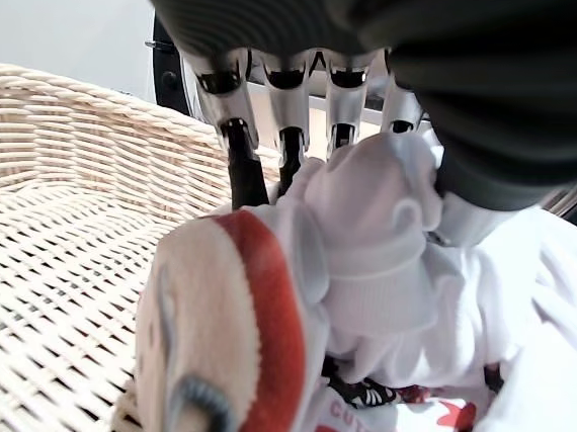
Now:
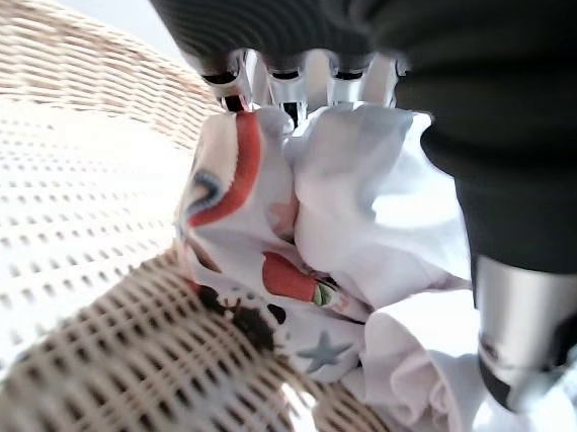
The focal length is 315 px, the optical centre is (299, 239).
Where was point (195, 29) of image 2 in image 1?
on the gripper
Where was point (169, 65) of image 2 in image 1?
[70, 97]
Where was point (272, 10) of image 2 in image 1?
on the gripper
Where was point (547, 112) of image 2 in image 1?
on the gripper
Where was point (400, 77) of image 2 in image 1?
on the gripper
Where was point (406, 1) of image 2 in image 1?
on the gripper
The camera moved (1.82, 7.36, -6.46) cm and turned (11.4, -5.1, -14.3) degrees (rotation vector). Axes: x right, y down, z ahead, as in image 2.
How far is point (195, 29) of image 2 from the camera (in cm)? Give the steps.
Match in image 1: it moves with the camera, so can't triangulate
Depth ≈ 7.5 cm
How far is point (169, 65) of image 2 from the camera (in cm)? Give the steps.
Match in image 1: (70, 97)
Lens distortion: small
With the camera's turn undone = (70, 97) rotated by (-11.4, 5.1, 14.3) degrees = (154, 130)
Disparity in y = 130 - 65 = 65 px
Pixels from centre = 130 - 239 = -109 px
Depth = (focal length * move down - pixels from centre * move ahead) / disparity = (315 * 7.36 - (-109) * (-6.46)) / 65 = (2318.4 - 704.14) / 65 = 1614.26 / 65 = 24.8 cm
